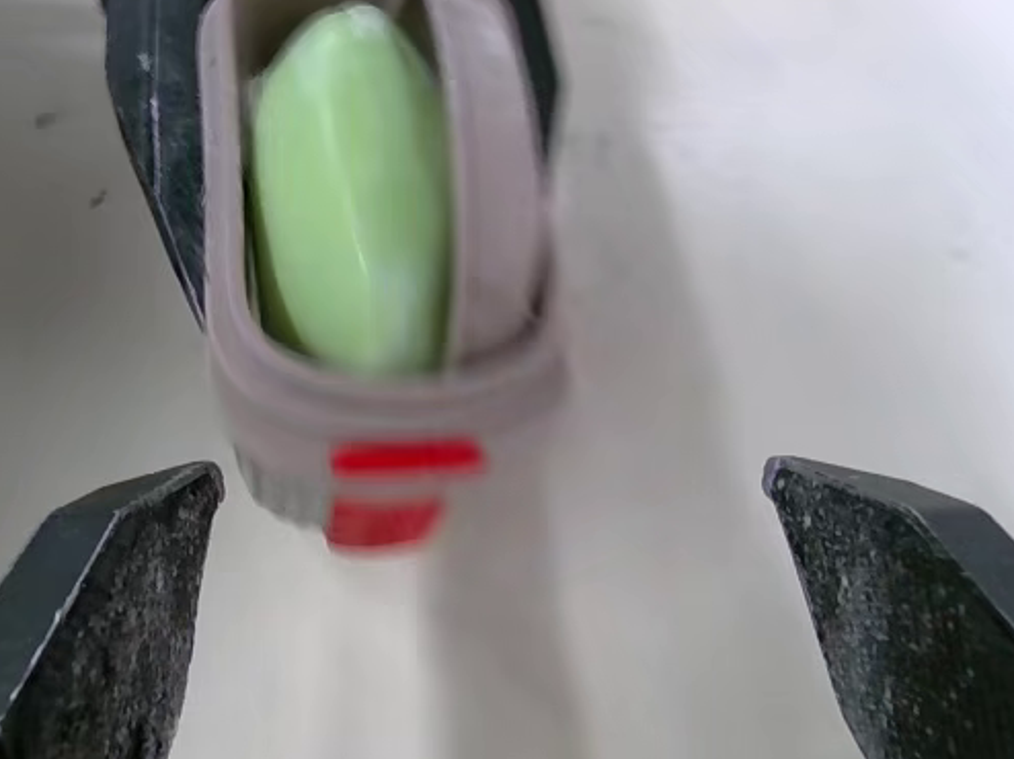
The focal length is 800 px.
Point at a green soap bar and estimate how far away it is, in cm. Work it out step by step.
Location: (349, 148)
Endpoints: (253, 189), (448, 189)
Size in pixels = 448 - 253 = 195 px
Real size ≈ 2.3 cm
Depth = focal length · real size / size in pixels = 800 · 2.3 / 195 = 9.4 cm
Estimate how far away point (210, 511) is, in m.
0.105
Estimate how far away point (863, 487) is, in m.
0.084
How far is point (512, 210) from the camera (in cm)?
9.3
